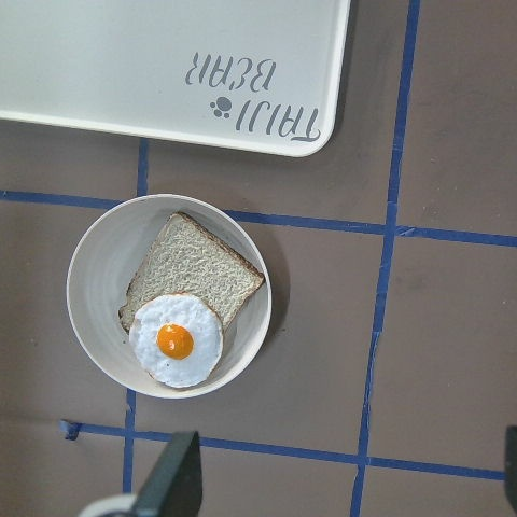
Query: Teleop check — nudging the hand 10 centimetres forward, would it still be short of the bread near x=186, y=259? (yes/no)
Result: Yes.
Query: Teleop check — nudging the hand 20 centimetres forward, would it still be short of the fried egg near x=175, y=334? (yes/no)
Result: Yes.
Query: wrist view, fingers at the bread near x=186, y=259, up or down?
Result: Up.
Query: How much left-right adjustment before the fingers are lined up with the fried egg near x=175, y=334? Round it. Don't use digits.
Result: Fourteen centimetres to the left.
